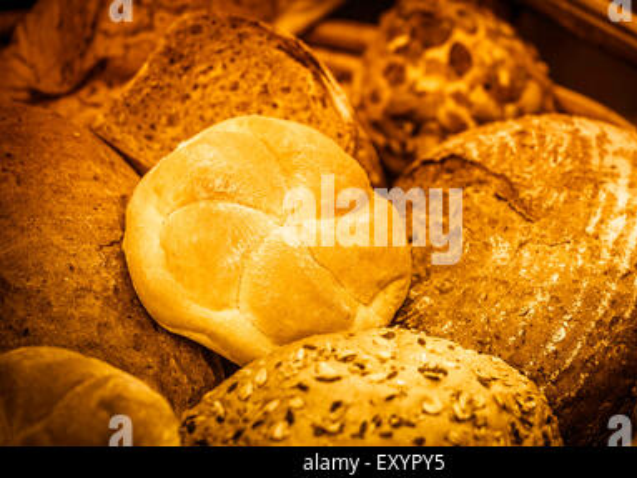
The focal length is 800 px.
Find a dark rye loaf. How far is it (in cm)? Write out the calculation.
Pixel: (562, 258)
Endpoints: (496, 125), (629, 408)
Apparent span = √((629 - 496)² + (408 - 125)²) = 313 px
True span ≈ 12.1 cm
Depth = focal length × true span / apparent span = 800 × 12.1 / 313 = 30.9 cm
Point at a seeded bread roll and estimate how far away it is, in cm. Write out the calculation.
Pixel: (375, 395)
Endpoints: (185, 415), (541, 395)
Apparent span = √((541 - 185)² + (415 - 395)²) = 357 px
True span ≈ 11.2 cm
Depth = focal length × true span / apparent span = 800 × 11.2 / 357 = 25.1 cm
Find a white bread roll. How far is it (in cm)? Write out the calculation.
Pixel: (250, 247)
Endpoints: (130, 200), (406, 290)
Apparent span = √((406 - 130)² + (290 - 200)²) = 290 px
True span ≈ 10.2 cm
Depth = focal length × true span / apparent span = 800 × 10.2 / 290 = 28.1 cm
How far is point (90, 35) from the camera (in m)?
0.372
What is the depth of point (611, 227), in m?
0.311
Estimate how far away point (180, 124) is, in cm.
34.9
